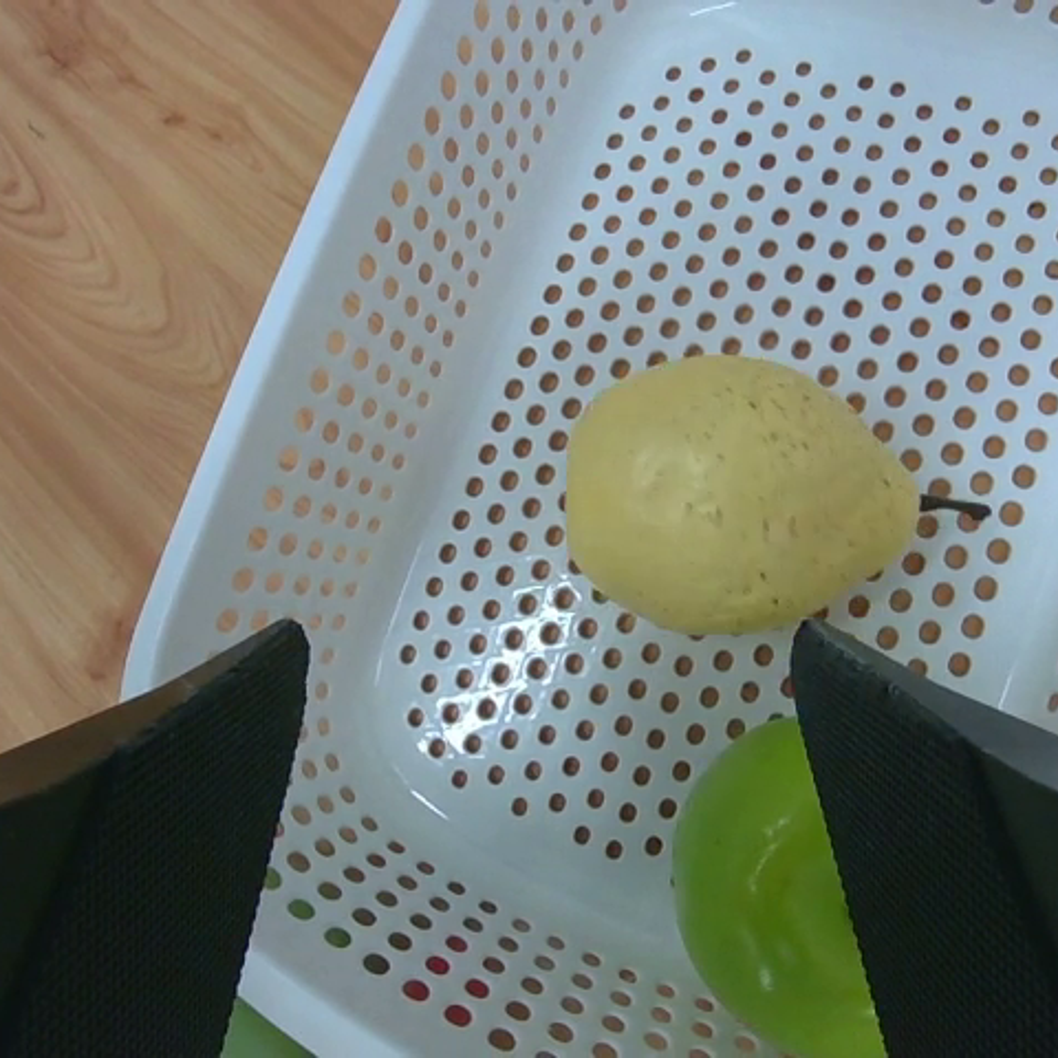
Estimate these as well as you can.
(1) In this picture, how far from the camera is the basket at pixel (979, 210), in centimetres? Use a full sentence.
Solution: Looking through the camera, the basket at pixel (979, 210) is about 26.9 cm away.
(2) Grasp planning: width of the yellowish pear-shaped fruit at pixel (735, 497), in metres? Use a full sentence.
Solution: To fit around the yellowish pear-shaped fruit at pixel (735, 497), the fingers should spread 0.091 m.
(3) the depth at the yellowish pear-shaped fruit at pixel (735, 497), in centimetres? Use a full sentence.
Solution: The camera sees the yellowish pear-shaped fruit at pixel (735, 497) at a depth of 20.5 cm.
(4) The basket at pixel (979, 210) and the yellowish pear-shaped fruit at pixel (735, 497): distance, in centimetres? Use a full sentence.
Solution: The segment joining the basket at pixel (979, 210) and the yellowish pear-shaped fruit at pixel (735, 497) has a length of 14.5 cm.
